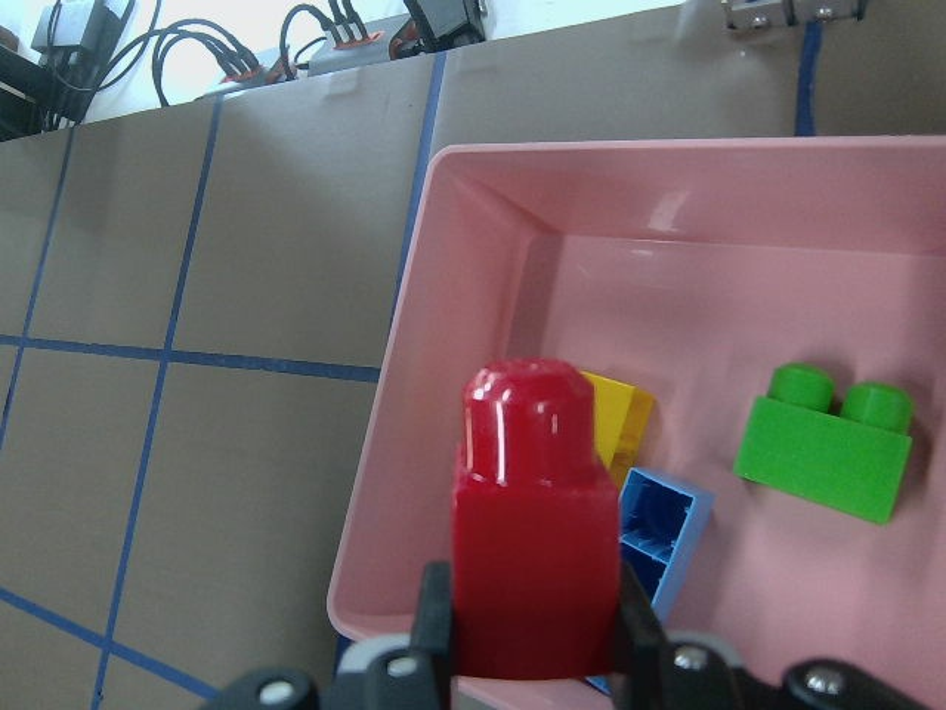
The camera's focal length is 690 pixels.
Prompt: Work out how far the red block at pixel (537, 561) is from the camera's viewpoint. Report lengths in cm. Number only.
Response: 13.7

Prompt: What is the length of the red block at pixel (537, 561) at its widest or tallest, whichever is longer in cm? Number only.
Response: 6.4

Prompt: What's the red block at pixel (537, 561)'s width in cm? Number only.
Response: 3.3

